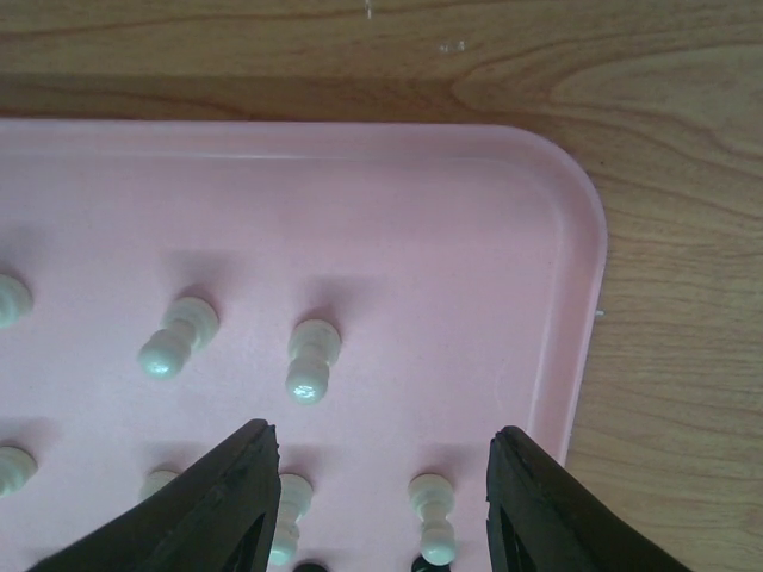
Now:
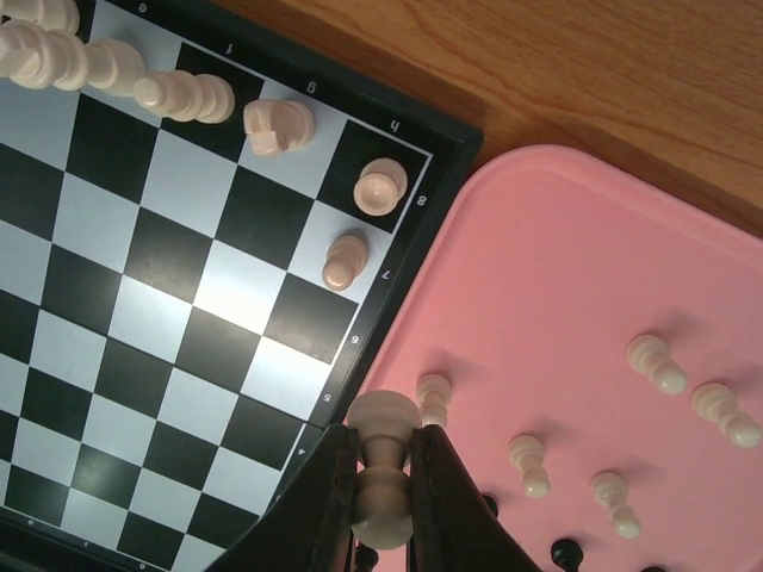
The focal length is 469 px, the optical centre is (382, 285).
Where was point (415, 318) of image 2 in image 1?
out of view
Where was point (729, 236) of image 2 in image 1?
[142, 134]
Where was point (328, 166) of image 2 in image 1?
out of view
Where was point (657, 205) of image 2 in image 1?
[31, 137]
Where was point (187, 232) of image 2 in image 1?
out of view
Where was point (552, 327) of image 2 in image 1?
[71, 339]
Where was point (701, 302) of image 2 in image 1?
[206, 229]
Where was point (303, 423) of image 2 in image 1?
out of view
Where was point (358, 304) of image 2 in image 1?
out of view
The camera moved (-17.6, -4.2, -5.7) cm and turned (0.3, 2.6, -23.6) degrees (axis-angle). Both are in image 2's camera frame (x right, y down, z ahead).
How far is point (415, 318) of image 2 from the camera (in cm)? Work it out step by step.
Same point in image 1: out of view, so can't triangulate
Depth by eye ≈ 20.1 cm
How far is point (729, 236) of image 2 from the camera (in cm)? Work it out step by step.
Same point in image 1: (142, 134)
Lens distortion: small
Without the rotation = (142, 134) rotated by (-0.3, -2.6, 23.6) degrees = (198, 44)
Parallax in x = 198 - 729 = -531 px
Pixels from centre = 198 - 382 = -184 px
Depth = (focal length · move right - pixels from centre · move ahead) / parallax = (469 · (-17.6) - (-184) · (-5.7)) / (-531) = (-8254.4 - 1048.8) / (-531) = -9303.2 / (-531) = 17.5 cm
